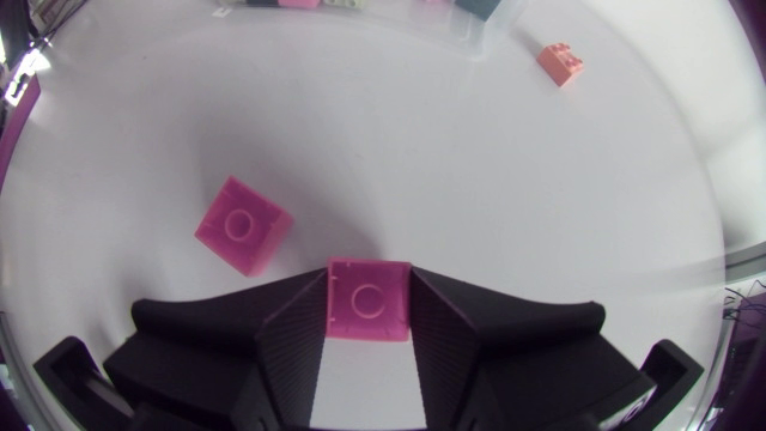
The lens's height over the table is 127 mm.
